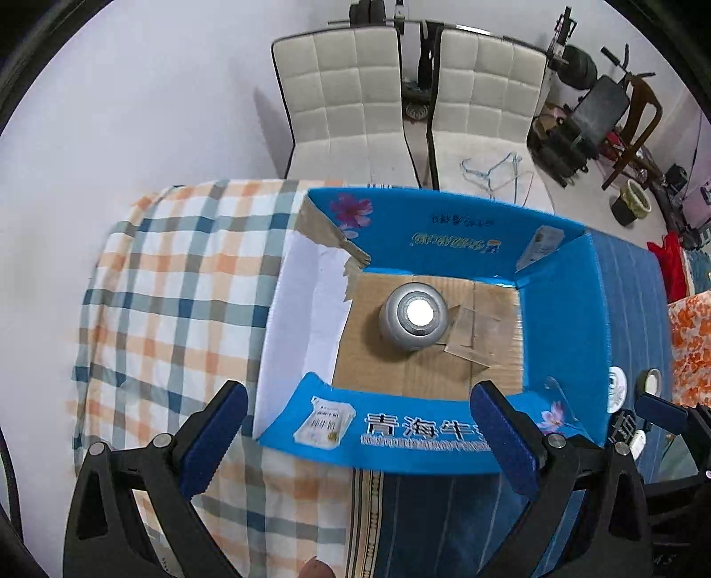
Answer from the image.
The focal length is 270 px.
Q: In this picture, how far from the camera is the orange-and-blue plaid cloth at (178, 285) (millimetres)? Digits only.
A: 365
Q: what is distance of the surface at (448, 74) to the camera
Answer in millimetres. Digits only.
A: 619
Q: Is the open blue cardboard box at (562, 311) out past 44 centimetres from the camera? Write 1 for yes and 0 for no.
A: 0
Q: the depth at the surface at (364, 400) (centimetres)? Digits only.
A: 28.0
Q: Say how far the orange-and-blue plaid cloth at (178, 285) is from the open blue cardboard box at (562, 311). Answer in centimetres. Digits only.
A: 53.7
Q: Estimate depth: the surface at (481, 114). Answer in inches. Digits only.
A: 28.9
